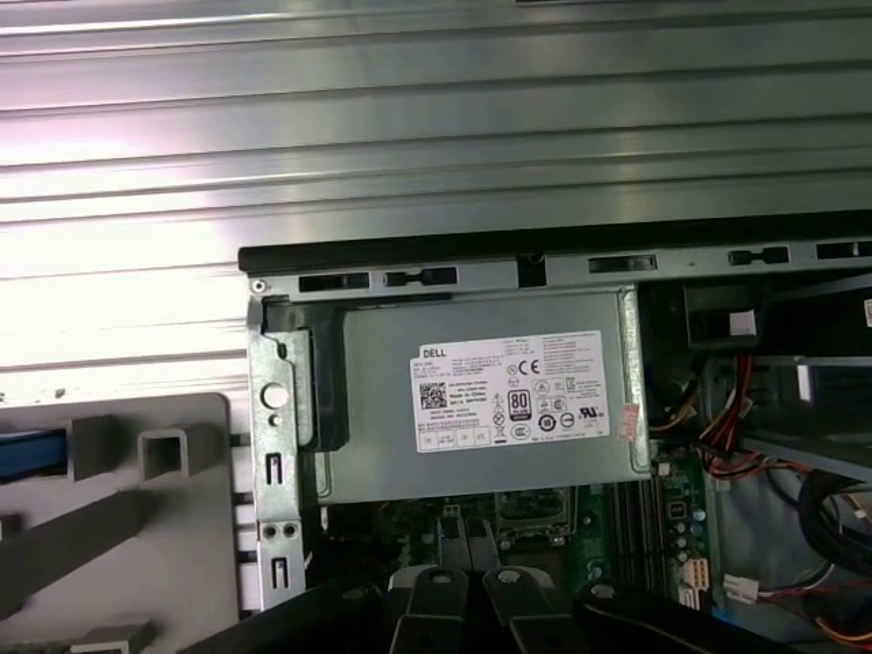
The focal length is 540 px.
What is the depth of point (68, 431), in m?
0.32
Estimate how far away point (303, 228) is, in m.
0.38
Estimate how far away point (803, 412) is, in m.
0.36
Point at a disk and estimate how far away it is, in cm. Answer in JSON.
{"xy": [27, 454], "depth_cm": 29.6}
